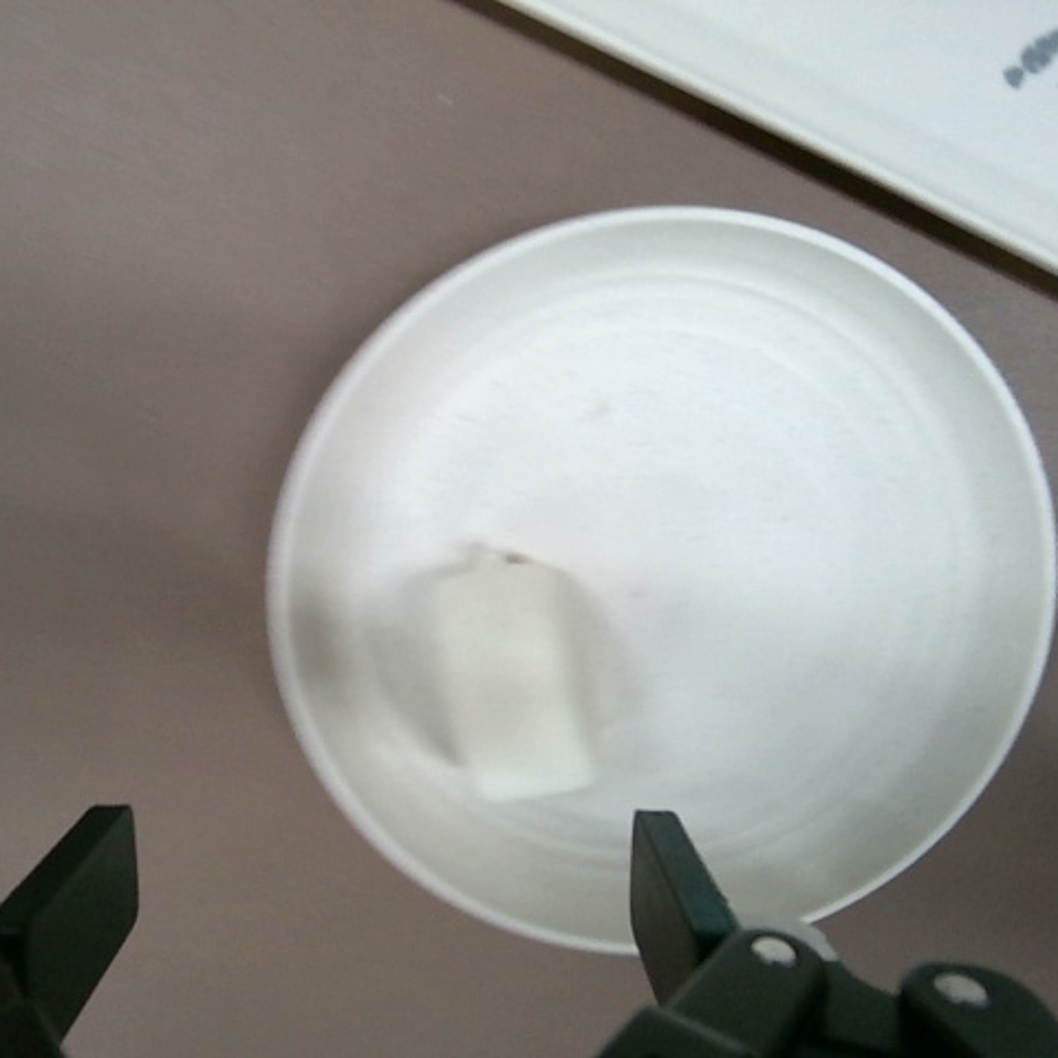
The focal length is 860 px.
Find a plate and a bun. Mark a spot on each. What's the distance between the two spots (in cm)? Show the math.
Plate: pixel (785, 554), depth ≈ 23.7 cm
Bun: pixel (508, 686), depth ≈ 24.2 cm
Difference across the image ≈ 8.6 cm
Depth difference = 24.2 - 23.7 = 0.5 cm
Distance = √(difference across the image² + depth difference²) = √(8.6² + 0.5²) = 8.6 cm
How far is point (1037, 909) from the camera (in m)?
0.254
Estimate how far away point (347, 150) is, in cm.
22.7
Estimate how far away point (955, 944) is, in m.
0.259
